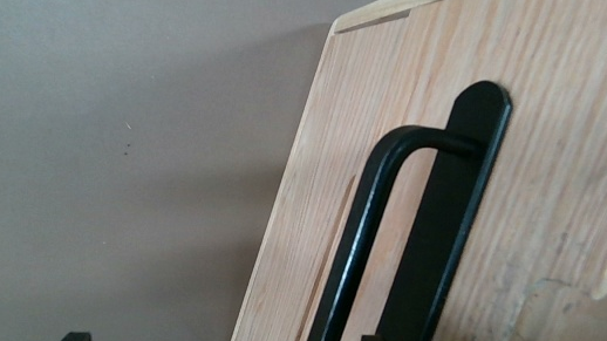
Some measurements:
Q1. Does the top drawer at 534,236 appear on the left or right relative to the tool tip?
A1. For the top drawer at 534,236, it's right.

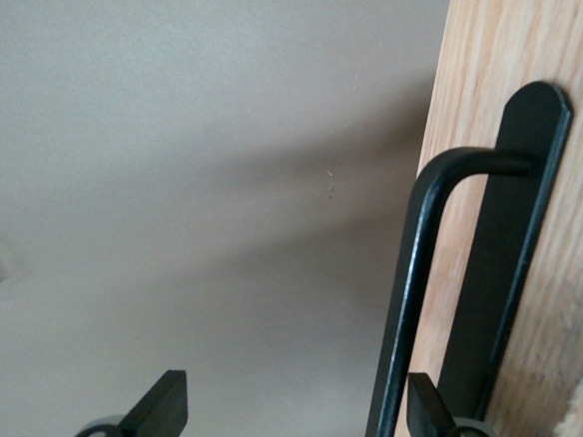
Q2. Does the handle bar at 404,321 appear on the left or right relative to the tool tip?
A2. For the handle bar at 404,321, it's right.

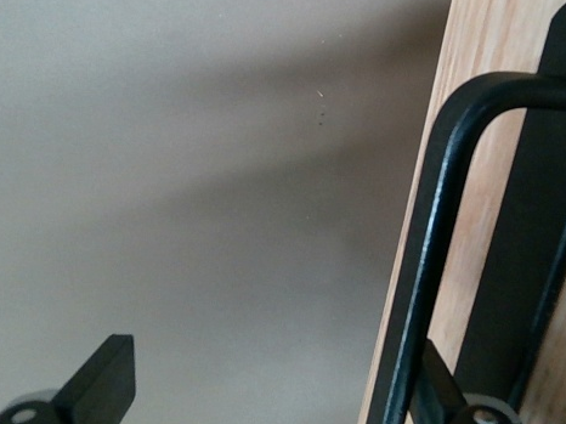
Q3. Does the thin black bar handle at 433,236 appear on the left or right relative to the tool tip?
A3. For the thin black bar handle at 433,236, it's right.

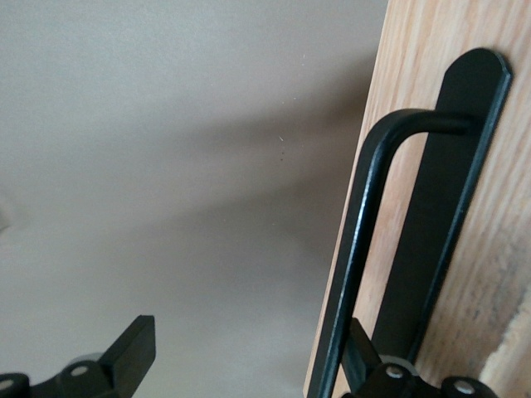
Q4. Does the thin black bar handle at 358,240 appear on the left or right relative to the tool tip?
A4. For the thin black bar handle at 358,240, it's right.

